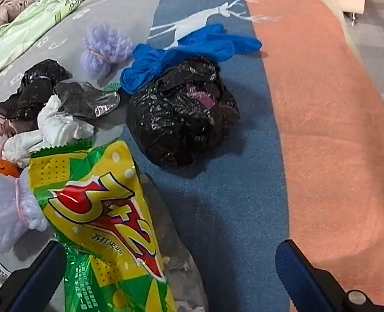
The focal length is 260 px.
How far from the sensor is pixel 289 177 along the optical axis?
0.159 metres

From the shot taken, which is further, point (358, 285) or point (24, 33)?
point (24, 33)

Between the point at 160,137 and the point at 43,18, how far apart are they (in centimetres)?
68.4

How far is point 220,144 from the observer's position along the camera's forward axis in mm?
180

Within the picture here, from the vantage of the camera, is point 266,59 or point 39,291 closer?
point 39,291

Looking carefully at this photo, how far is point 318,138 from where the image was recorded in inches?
6.72

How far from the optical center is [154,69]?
0.611ft

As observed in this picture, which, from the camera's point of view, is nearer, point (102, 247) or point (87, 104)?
point (102, 247)

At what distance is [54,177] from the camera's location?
122mm

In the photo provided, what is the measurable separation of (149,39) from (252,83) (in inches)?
6.59

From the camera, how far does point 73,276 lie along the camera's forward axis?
12.5 cm

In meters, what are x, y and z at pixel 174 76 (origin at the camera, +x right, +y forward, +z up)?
(-0.010, 0.158, 0.050)

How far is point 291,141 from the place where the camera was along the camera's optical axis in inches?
6.83

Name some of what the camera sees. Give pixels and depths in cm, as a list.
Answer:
- green-and-yellow cracker bag (124, 274): 11.5 cm
- blanket (319, 105): 18.6 cm
- knotted black bag (183, 113): 15.3 cm
- blue glove (171, 58): 17.6 cm

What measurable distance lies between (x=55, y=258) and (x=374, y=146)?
0.212 metres

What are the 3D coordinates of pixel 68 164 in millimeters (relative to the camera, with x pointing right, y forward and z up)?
(-66, 130, -4)

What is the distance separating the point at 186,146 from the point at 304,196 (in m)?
0.081

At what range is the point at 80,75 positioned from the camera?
0.329 meters
